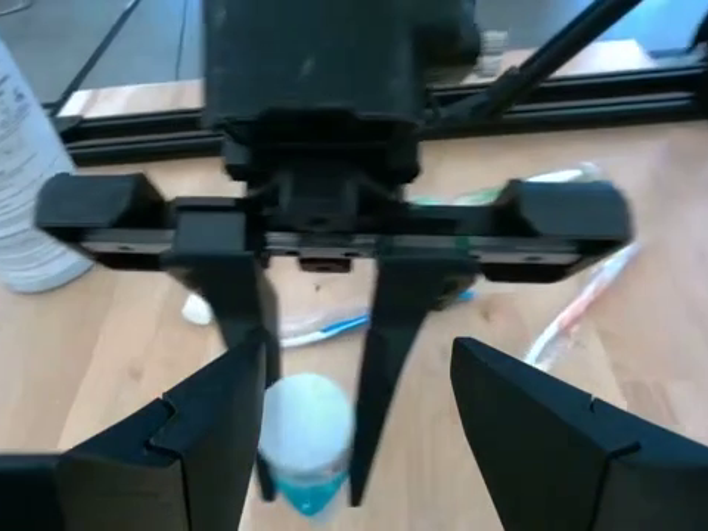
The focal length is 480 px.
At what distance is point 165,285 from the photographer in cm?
39.4

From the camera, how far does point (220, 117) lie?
0.096 m

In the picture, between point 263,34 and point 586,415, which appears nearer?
point 586,415

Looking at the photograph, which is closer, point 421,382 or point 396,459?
point 396,459

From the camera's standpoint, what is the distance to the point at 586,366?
0.329 metres

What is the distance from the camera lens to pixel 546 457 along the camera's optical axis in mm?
73

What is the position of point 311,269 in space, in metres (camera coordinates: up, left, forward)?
(-0.002, 0.017, 0.192)

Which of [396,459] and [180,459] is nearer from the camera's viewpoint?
[180,459]

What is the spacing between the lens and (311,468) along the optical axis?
0.327 feet

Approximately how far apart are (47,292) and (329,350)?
25.7 centimetres

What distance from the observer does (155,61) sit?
233.6cm

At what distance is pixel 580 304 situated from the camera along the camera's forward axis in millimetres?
355

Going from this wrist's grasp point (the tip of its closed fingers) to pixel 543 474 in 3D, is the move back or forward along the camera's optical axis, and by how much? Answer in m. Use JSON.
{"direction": "back", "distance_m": 0.035}

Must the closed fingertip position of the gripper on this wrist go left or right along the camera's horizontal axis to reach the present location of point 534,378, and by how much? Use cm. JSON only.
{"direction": "right", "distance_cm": 3.1}

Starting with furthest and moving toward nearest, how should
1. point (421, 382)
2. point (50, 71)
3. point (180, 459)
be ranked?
point (50, 71) > point (421, 382) > point (180, 459)

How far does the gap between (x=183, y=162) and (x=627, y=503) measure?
51.7 centimetres

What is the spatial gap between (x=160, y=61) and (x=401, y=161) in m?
2.608

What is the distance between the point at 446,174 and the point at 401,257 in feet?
1.143

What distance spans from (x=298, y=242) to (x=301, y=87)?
7.0 cm

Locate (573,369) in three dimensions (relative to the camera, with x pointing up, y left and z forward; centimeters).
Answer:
(-6.9, -14.4, 32.7)

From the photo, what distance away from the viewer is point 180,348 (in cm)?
35.2

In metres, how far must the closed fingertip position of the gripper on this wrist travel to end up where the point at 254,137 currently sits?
0.059

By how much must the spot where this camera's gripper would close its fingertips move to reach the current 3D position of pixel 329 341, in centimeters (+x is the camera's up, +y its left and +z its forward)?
(-3.6, 1.9, 24.2)

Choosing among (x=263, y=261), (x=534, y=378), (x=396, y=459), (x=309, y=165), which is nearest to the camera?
(x=534, y=378)

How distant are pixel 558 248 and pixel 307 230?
80mm

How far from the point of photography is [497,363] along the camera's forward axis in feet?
0.303

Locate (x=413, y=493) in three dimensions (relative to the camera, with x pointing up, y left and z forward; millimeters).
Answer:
(-133, -34, 281)
